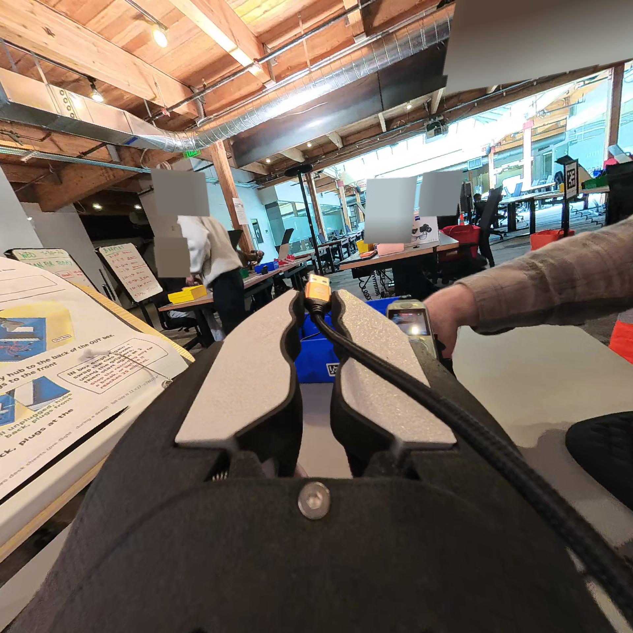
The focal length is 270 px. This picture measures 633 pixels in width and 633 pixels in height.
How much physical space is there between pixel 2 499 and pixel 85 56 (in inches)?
161.61

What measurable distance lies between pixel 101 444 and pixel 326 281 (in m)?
0.221

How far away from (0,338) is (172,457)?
325mm

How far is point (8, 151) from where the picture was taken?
3.287 m

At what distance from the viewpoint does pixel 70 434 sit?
0.678 ft

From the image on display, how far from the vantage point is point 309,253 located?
4.911 meters

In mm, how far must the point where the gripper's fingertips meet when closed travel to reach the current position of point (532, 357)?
496

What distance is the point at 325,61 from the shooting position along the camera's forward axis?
315.8 cm

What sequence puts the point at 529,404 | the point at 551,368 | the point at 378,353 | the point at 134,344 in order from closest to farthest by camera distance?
the point at 378,353 < the point at 134,344 < the point at 529,404 < the point at 551,368

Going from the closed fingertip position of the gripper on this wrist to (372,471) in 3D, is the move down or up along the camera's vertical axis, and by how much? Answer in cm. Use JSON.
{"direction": "down", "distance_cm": 4.4}

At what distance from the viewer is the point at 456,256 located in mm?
2244

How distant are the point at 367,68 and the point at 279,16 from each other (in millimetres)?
1160

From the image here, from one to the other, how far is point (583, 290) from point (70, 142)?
614.5 cm

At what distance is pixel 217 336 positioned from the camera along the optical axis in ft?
9.387

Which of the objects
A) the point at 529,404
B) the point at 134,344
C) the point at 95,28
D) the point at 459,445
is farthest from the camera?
the point at 95,28

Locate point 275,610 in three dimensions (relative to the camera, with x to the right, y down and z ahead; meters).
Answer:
(-0.006, 0.042, 0.038)

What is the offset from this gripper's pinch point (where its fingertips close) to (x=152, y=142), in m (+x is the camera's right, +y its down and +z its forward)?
(-2.154, -2.268, 3.344)

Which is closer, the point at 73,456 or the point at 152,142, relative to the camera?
the point at 73,456

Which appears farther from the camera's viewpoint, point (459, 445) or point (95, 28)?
point (95, 28)

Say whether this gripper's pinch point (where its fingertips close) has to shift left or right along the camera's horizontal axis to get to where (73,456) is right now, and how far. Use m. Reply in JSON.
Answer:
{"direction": "left", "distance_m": 0.178}

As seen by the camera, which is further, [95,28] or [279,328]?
[95,28]

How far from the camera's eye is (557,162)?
3063mm

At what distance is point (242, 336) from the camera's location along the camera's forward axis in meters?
0.096

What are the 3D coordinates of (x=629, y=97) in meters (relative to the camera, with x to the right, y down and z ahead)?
(5.194, -3.641, 4.407)

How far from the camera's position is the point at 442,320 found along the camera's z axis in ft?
0.985

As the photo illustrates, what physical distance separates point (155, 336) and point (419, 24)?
4.110m

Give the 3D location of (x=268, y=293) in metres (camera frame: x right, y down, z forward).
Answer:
(-0.659, -0.317, 3.671)
